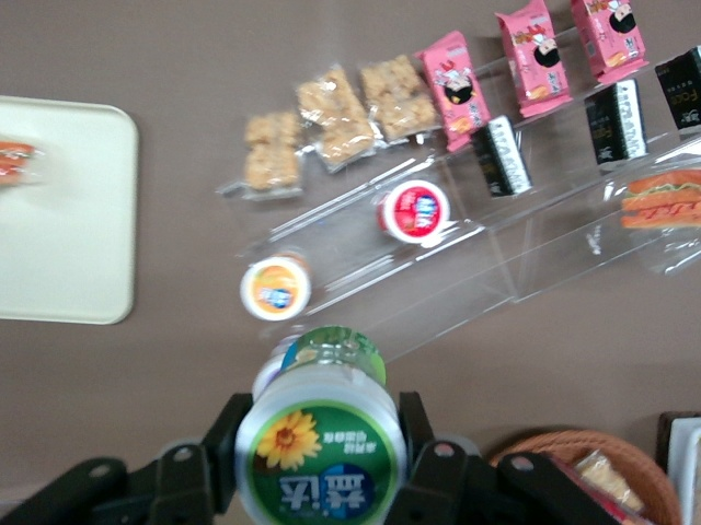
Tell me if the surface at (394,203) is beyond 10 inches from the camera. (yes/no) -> yes
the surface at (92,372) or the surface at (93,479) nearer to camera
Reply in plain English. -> When the surface at (92,372) and the surface at (93,479) are compared by distance to the camera, the closer is the surface at (93,479).
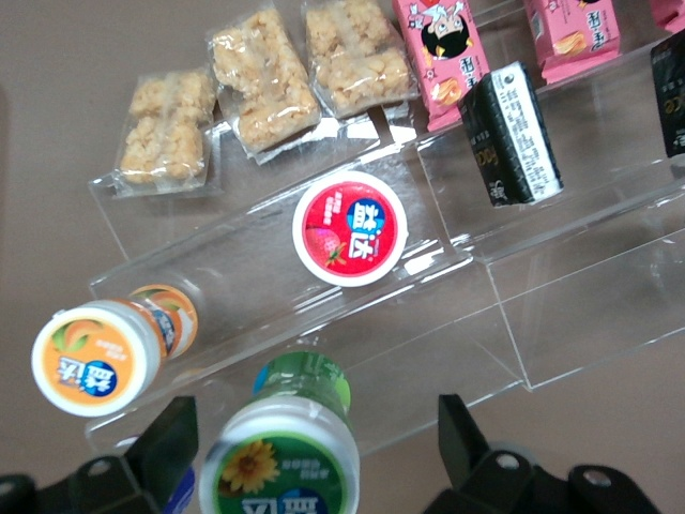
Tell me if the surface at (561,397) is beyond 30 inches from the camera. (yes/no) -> no
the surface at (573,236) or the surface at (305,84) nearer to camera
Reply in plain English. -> When the surface at (573,236) and the surface at (305,84) are compared by distance to the camera, the closer is the surface at (305,84).
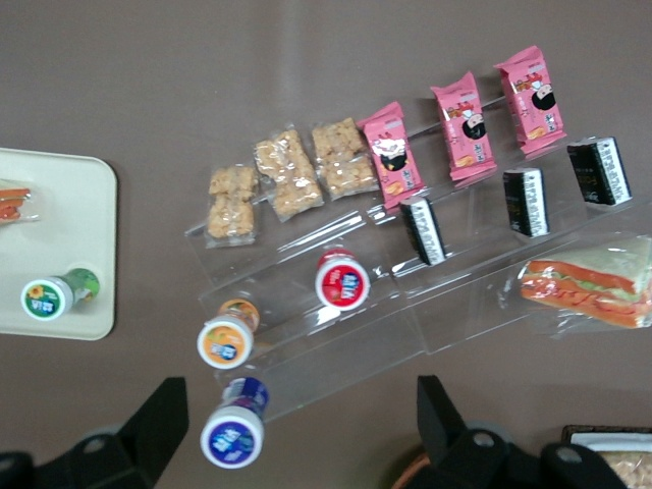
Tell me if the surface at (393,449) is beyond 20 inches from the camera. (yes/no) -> yes
